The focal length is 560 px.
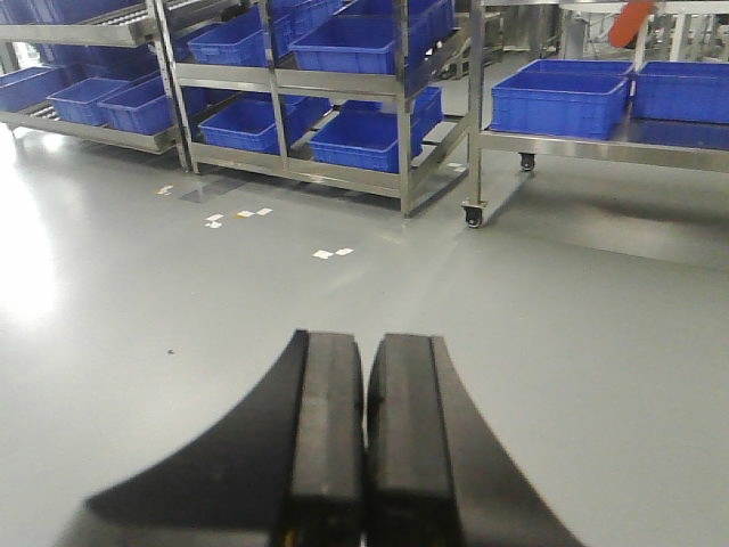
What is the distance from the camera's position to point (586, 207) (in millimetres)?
2219

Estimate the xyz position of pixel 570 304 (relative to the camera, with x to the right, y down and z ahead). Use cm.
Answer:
(65.7, 16.9, 165.6)

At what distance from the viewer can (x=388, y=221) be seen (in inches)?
87.99

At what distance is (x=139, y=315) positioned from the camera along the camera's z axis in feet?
5.76

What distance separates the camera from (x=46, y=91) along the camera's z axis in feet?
11.82

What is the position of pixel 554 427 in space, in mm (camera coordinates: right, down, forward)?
(460, 401, 1250)

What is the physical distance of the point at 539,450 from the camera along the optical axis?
1.20m

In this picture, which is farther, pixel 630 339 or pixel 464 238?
pixel 464 238

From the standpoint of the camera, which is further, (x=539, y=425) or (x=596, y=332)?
(x=596, y=332)

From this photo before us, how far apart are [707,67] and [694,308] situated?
97.6cm

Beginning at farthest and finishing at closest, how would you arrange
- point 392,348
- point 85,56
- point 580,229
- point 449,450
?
point 85,56, point 580,229, point 392,348, point 449,450

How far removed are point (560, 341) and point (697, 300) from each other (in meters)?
0.47

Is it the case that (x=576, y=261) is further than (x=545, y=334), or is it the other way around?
(x=576, y=261)

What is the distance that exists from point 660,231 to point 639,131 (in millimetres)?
378

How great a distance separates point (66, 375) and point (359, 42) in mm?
1710

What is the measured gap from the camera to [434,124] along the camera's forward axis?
2.58 metres

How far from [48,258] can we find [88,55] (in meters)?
1.88

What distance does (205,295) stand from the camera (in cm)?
183.6

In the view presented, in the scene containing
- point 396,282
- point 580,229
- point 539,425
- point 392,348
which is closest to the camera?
point 392,348

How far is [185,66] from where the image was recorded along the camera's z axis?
2570 mm

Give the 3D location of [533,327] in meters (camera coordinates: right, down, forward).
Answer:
(0.523, 0.224, 1.573)

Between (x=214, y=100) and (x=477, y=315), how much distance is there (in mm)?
1997

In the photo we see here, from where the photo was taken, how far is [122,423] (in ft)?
4.44
